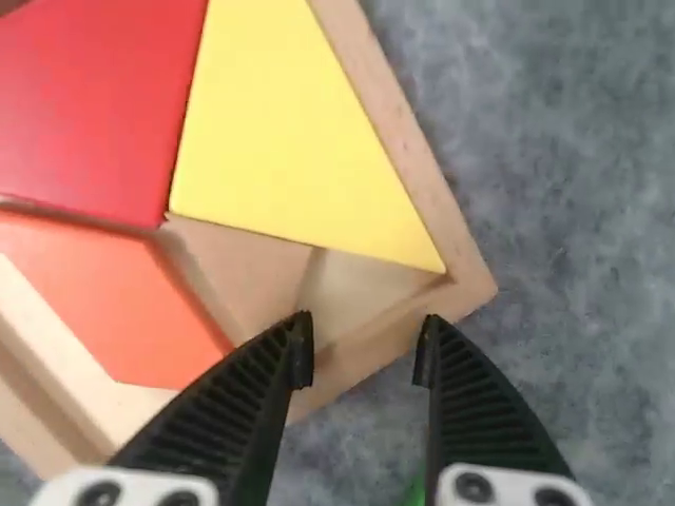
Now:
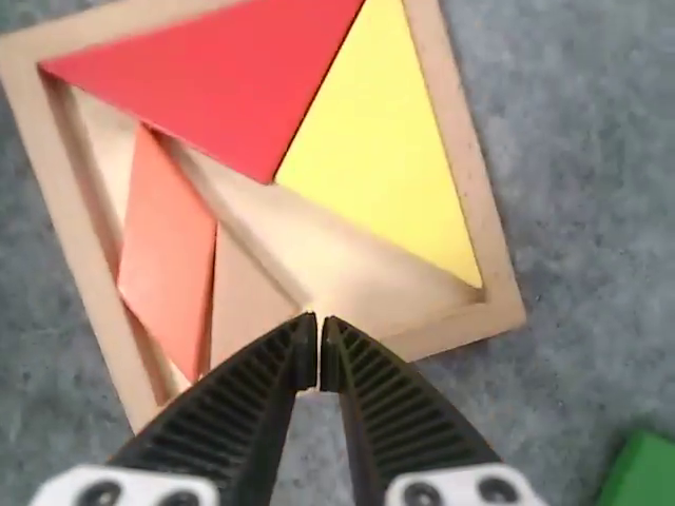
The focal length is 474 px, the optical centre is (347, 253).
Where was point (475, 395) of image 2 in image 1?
hidden
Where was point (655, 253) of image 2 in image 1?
[496, 225]
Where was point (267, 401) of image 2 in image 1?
on the gripper
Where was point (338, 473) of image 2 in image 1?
hidden
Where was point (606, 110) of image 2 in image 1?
[446, 40]
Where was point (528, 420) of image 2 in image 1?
[339, 413]
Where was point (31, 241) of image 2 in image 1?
out of view
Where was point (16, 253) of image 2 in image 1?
out of view
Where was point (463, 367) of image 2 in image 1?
hidden
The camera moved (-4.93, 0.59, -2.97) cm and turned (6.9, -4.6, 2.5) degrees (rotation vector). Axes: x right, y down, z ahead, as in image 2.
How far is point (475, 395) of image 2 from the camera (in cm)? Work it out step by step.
Same point in image 1: hidden, so can't triangulate
Estimated depth ≈ 15.5 cm
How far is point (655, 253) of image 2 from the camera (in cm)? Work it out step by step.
Same point in image 1: (496, 225)
Lens distortion: small
Without the rotation = (496, 225) rotated by (-6.9, 4.6, -2.5) degrees = (539, 275)
Disparity in x = 539 - 655 = -116 px
Pixels from centre = 539 - 347 = 192 px
Depth = (focal length * move right - pixels from centre * move ahead) / disparity = (474 * (-4.93) - 192 * (-2.97)) / (-116) = (-2336.82 - (-570.24)) / (-116) = -1766.58 / (-116) = 15.2 cm
